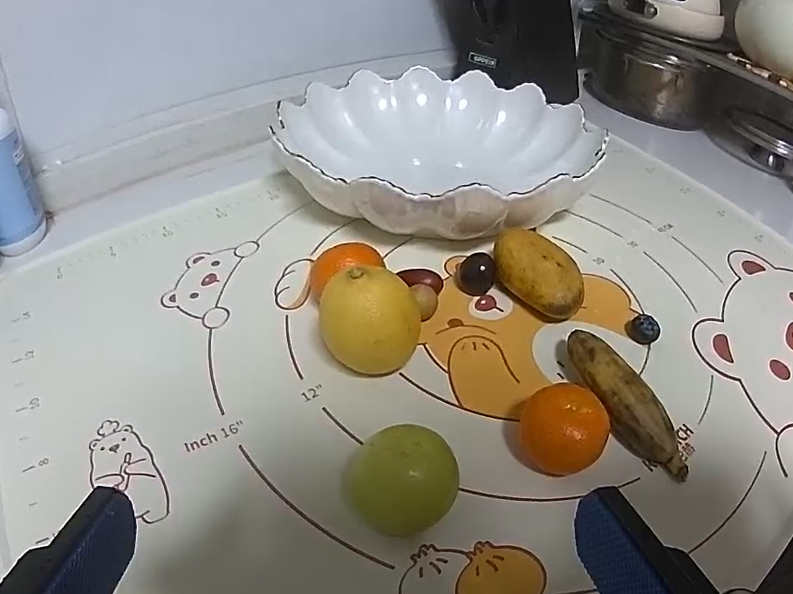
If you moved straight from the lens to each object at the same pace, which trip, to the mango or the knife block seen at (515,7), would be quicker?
the mango
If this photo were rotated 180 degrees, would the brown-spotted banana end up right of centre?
no
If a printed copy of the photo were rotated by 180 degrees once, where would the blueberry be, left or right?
left
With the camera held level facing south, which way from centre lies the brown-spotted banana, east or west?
west
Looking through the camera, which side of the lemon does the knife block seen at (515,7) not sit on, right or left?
left
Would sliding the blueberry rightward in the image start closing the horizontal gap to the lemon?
no
